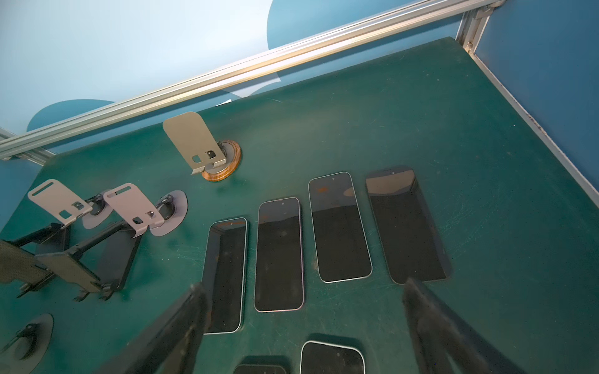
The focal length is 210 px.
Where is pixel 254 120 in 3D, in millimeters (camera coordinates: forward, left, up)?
(476, 105, 110)

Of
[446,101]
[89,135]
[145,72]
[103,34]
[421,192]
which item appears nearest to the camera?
[421,192]

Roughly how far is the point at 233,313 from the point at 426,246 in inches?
10.59

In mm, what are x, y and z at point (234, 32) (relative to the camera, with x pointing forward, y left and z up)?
(424, 135, 263)

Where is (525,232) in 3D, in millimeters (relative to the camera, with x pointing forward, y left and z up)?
(248, -265, -68)

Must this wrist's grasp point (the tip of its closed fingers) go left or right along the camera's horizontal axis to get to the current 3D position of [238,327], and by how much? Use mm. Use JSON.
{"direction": "left", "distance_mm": 82}

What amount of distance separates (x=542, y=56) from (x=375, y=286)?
389 millimetres

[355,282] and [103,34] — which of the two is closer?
[355,282]

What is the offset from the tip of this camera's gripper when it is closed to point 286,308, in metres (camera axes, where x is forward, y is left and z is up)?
(0.178, 0.018, -0.116)

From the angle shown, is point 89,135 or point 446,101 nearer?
point 446,101

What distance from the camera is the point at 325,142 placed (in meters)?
0.391

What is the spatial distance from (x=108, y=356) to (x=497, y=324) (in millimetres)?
502

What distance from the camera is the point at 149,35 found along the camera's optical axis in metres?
0.425

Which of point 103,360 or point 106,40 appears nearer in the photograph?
point 103,360

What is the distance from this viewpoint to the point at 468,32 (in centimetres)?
42.0

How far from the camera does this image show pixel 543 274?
0.743 ft

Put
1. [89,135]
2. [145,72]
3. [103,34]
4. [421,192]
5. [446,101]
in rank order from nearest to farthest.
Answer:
[421,192] < [446,101] < [103,34] < [145,72] < [89,135]

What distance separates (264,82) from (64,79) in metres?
0.457

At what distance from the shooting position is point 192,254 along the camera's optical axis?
35.1 cm

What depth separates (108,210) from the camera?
1.500 feet

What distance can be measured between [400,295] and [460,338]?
8.64 inches

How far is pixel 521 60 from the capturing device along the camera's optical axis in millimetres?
337

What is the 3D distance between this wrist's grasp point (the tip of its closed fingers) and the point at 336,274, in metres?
0.203

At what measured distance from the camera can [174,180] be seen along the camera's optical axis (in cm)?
44.7

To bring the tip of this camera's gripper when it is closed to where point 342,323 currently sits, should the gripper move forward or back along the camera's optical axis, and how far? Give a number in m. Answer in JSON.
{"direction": "forward", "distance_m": 0.158}

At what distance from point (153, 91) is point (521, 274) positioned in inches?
27.07

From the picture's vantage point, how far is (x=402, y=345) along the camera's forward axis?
229 mm
